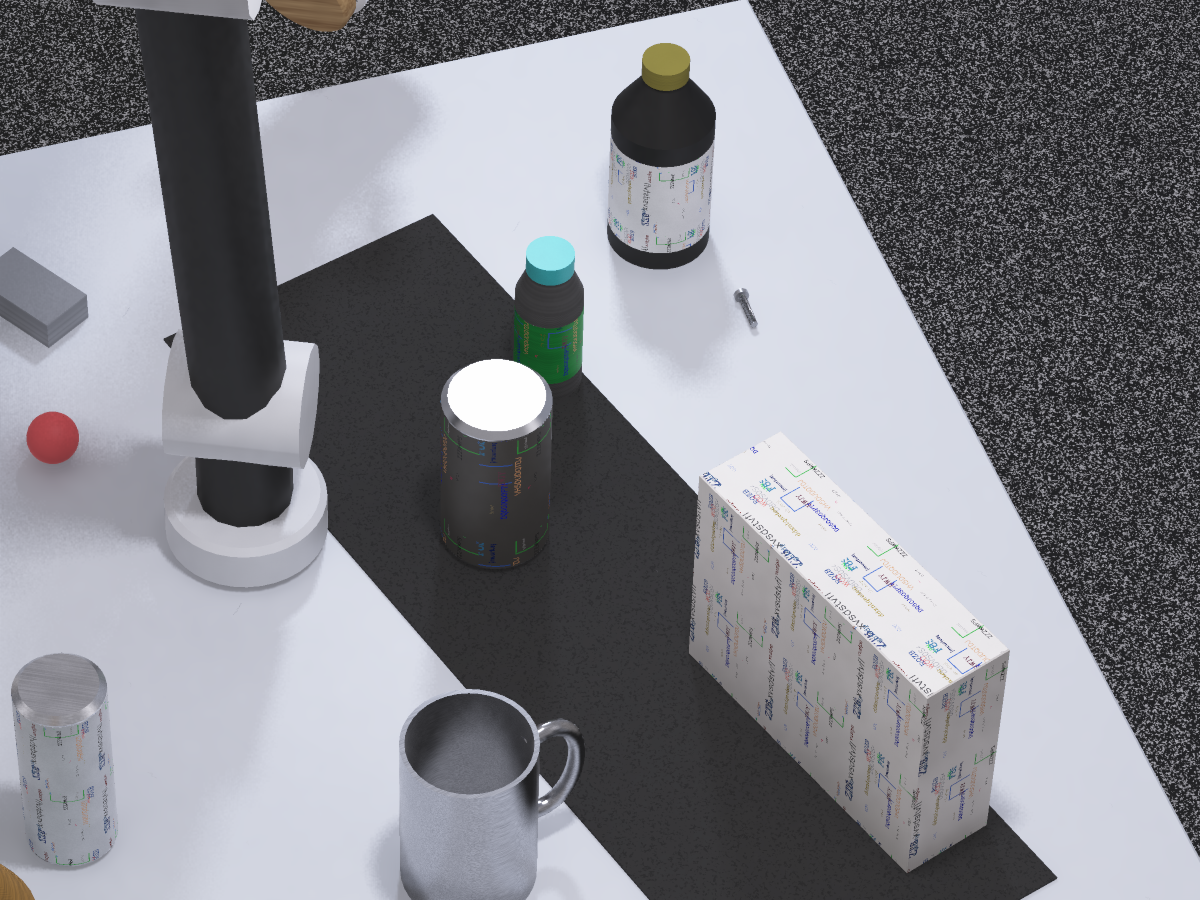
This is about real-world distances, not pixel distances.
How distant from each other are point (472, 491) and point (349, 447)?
143mm

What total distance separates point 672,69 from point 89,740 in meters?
0.606

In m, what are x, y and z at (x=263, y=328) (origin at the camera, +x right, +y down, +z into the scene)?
(-0.191, -0.069, 2.742)

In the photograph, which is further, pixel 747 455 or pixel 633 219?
pixel 633 219

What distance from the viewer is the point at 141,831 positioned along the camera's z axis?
2777mm

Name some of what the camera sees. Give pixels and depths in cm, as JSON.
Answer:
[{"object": "can", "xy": [65, 758], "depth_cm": 268.2}, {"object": "mug", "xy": [476, 795], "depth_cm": 265.6}]

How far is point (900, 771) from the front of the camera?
271.7 centimetres

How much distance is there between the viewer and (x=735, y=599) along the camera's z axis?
2.792 metres

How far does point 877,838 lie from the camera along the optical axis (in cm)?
277.8

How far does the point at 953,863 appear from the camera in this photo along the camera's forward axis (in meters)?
2.774

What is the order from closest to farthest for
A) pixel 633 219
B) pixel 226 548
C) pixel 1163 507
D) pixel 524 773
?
pixel 524 773 → pixel 226 548 → pixel 633 219 → pixel 1163 507

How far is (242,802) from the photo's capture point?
2793mm

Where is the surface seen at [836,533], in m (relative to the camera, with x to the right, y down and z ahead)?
(0.134, 0.047, 2.731)

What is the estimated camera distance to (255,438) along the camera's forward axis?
281.7cm

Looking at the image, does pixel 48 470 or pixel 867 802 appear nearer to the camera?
pixel 867 802

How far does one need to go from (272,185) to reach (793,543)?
0.570 metres

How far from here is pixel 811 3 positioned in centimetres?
437.0

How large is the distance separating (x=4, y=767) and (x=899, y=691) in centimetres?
53.1
